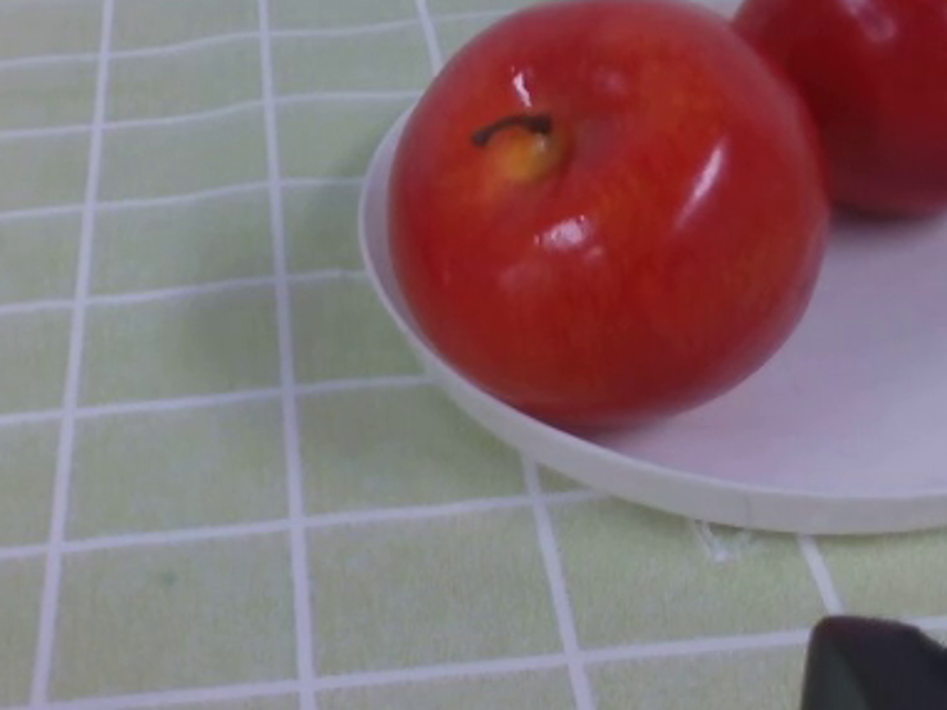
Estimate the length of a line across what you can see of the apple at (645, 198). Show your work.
Real size ≈ 8.0 cm
Endpoints: (395, 256), (819, 159)
Apparent size = √((819 − 395)² + (256 − 159)²) = 435 px
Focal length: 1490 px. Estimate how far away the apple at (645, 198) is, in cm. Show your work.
Depth = focal length × real size / apparent size = 1490 × 8.0 / 435 = 27.4 cm
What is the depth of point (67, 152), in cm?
41.3
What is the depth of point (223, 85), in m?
0.43
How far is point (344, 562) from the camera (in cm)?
29.2
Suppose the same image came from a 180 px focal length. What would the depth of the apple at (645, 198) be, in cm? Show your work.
Depth = focal length × real size / apparent size = 180 × 8.0 / 435 = 3.3 cm
